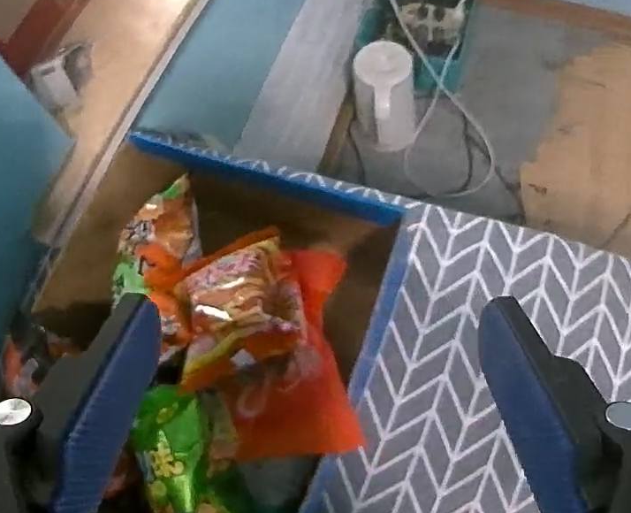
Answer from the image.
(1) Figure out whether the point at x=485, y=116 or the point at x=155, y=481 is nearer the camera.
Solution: The point at x=155, y=481, by the look of it.
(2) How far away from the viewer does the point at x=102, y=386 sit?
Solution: About 94 millimetres.
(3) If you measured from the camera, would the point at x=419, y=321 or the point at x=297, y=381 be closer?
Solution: The point at x=297, y=381 sits closer.
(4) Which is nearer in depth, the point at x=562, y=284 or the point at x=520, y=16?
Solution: The point at x=562, y=284 is nearer the lens.
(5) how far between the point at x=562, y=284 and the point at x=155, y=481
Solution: Straight line: 330 millimetres.
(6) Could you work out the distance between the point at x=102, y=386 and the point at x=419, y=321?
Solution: It's about 344 millimetres.
